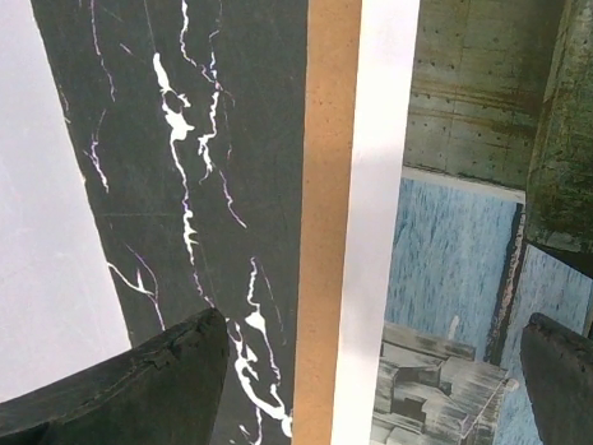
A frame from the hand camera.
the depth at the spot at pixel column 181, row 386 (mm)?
118 mm.

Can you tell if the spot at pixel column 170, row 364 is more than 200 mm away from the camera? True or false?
False.

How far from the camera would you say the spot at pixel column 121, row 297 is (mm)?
228 mm.

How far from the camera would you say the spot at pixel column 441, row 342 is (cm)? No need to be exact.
16 cm.

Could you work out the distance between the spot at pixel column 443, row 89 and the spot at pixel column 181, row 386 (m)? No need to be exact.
0.09 m.

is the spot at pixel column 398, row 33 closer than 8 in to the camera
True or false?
True.

